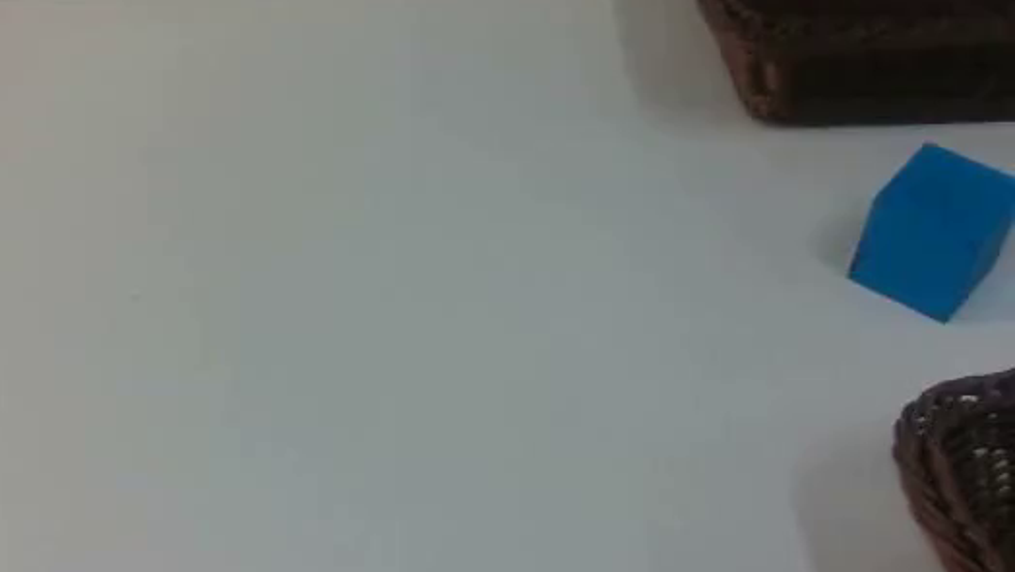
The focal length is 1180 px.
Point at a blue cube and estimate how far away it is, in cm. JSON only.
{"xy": [940, 222], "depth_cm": 51.5}
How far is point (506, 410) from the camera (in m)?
0.52
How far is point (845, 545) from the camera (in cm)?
46.6
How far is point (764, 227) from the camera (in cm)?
58.5
